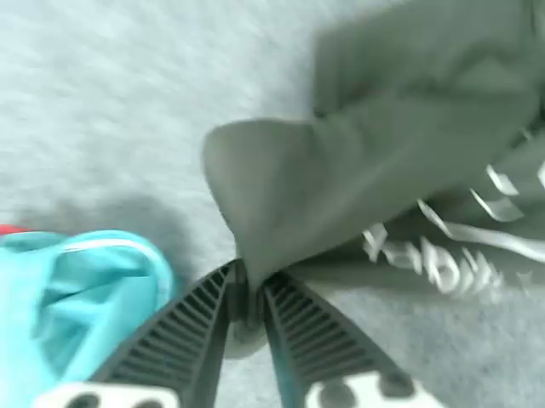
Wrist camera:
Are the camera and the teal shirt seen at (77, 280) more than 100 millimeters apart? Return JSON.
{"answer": true}

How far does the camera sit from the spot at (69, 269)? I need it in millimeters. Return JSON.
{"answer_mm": 246}

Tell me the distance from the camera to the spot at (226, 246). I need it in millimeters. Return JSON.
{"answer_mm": 269}

